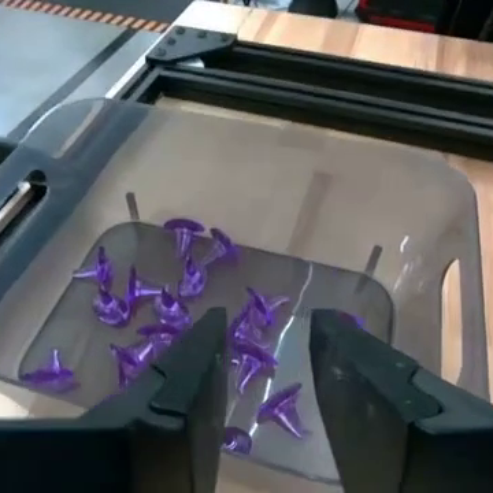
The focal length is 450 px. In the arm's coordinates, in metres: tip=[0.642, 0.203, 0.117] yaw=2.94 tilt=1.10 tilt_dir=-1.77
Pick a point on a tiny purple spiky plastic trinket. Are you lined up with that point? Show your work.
Tiny purple spiky plastic trinket: at (99, 271)
Going straight down, the gripper lands at: (259, 458)
Gap right in the image: about -0.086 m
Gap up in the image: about 0.099 m
Image right, in the arm's axes = (cos(yaw), sin(yaw)) = (cos(2.94), sin(2.94)) = (-0.980, 0.200)
Image up, in the arm's axes = (-sin(yaw), cos(yaw)) = (-0.200, -0.980)
Move = gap right * image right + gap up * image up = -0.086 * (-0.980, 0.200) + 0.099 * (-0.200, -0.980) = (0.064, -0.114) m
New position = tip + move = (0.642, 0.203) + (0.064, -0.114) = (0.706, 0.089) m
Length of the move = sqrt(0.064^2 + (-0.114)^2) = 0.131 m
Lined up (within 0.02 m)? 0.131 >= 0.02, so no
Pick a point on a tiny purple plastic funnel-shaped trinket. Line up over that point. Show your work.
Tiny purple plastic funnel-shaped trinket: at (278, 411)
Going straight down, the gripper lands at: (259, 458)
Gap right in the image: about 0.010 m
Gap up in the image: about 0.023 m
Image right, in the arm's axes = (cos(yaw), sin(yaw)) = (cos(2.94), sin(2.94)) = (-0.980, 0.200)
Image up, in the arm's axes = (-sin(yaw), cos(yaw)) = (-0.200, -0.980)
Move = gap right * image right + gap up * image up = 0.010 * (-0.980, 0.200) + 0.023 * (-0.200, -0.980) = (-0.014, -0.021) m
New position = tip + move = (0.642, 0.203) + (-0.014, -0.021) = (0.628, 0.182) m
Length of the move = sqrt((-0.014)^2 + (-0.021)^2) = 0.025 m
Lined up already (within 0.02 m)? 0.025 >= 0.02, so no
